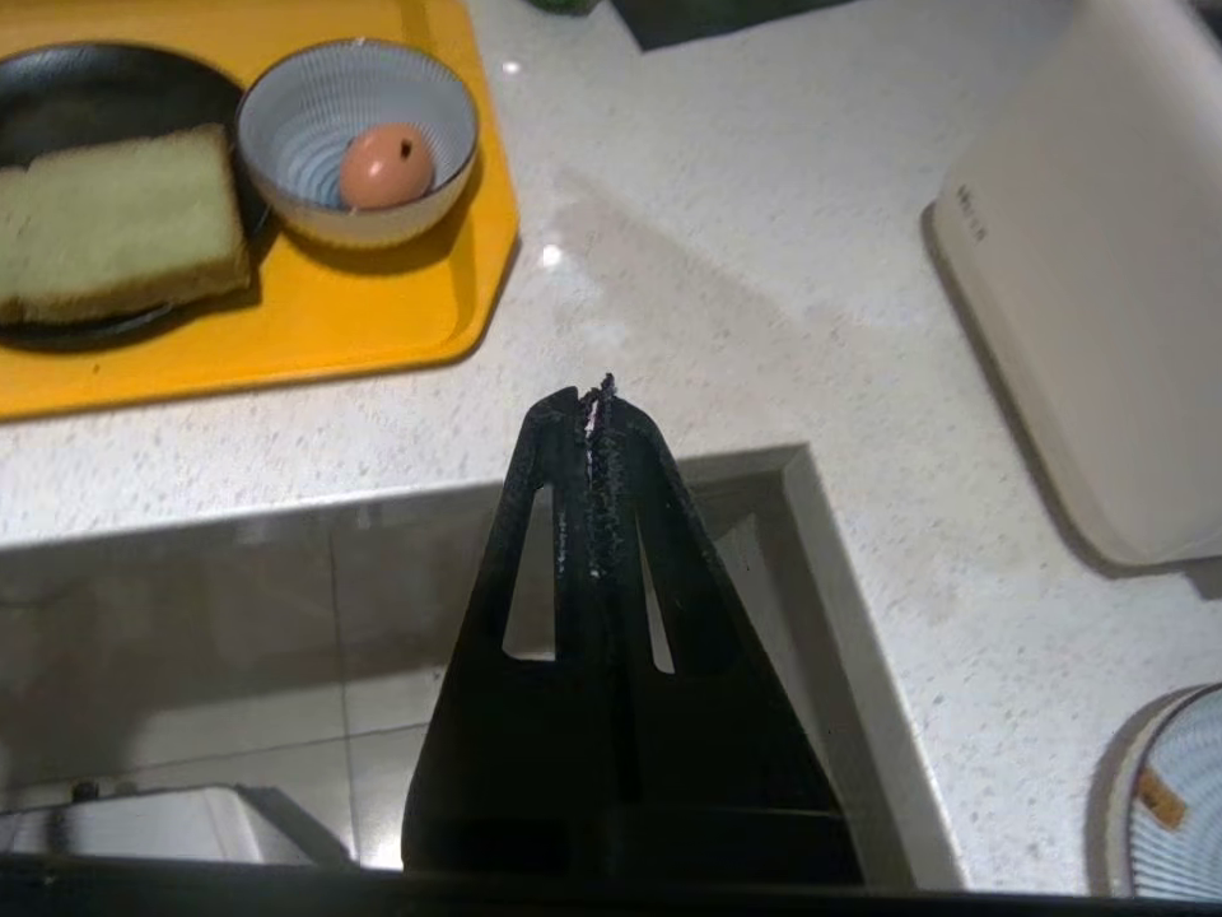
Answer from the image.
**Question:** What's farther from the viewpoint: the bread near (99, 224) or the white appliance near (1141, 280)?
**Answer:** the bread

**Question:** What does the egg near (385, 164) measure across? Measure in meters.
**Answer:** about 0.046 m

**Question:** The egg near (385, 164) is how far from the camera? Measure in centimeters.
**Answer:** about 40.7 cm

